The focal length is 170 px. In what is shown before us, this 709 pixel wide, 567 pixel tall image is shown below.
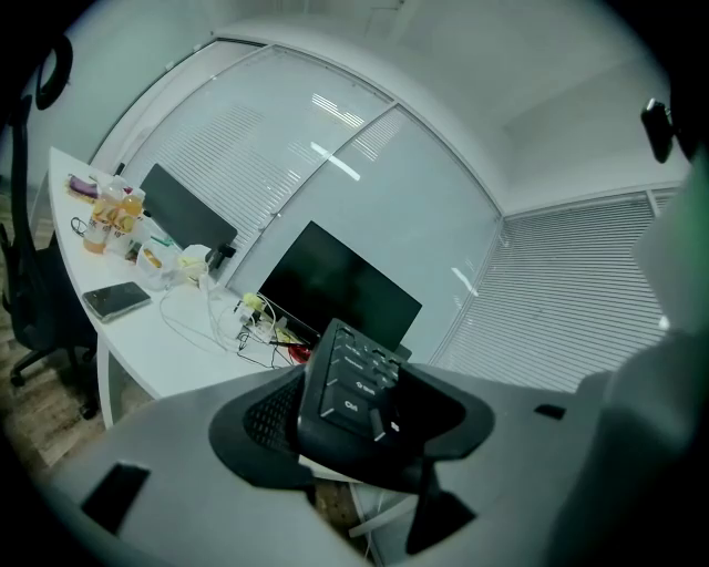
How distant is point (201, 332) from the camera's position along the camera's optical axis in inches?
13.20

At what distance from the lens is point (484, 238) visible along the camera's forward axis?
3.593ft

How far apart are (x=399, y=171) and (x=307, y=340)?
3.566ft

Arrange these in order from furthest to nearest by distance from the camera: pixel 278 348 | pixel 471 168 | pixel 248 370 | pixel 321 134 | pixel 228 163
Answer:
pixel 471 168
pixel 321 134
pixel 228 163
pixel 278 348
pixel 248 370

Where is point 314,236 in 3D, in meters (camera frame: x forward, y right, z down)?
(0.637, -0.157, -0.184)

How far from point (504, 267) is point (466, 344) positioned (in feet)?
2.022

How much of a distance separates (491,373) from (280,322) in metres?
1.083

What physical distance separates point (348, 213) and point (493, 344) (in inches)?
42.52

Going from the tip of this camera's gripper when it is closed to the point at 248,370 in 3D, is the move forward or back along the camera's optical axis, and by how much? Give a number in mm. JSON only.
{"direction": "forward", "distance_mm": 248}

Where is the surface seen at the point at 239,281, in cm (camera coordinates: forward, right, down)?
(71.4, -54.8, -0.6)

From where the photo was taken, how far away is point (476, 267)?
1079 millimetres

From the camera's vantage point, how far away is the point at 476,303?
3.289ft

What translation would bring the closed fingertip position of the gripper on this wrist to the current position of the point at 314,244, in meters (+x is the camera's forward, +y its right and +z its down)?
(0.526, -0.164, -0.206)

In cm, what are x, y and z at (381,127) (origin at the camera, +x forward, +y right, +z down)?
(85.1, 18.1, -101.3)

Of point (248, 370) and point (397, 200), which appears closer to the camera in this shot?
point (248, 370)

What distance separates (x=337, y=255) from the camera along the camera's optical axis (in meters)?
0.657

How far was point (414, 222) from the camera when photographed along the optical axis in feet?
3.054

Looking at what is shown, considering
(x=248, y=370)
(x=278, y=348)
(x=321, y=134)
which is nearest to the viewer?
(x=248, y=370)

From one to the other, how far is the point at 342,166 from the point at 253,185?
0.483m

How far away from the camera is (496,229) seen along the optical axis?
3.681 ft

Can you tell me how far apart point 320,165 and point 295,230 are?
380mm

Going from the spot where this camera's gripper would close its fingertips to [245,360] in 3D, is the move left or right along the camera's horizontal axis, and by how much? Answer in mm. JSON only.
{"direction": "left", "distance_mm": 301}

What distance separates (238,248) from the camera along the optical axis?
0.693 meters

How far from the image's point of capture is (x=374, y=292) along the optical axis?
0.690 metres

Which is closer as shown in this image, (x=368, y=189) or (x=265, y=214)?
(x=265, y=214)

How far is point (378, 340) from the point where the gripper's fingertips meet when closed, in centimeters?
62.0

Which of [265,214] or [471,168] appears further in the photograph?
[471,168]
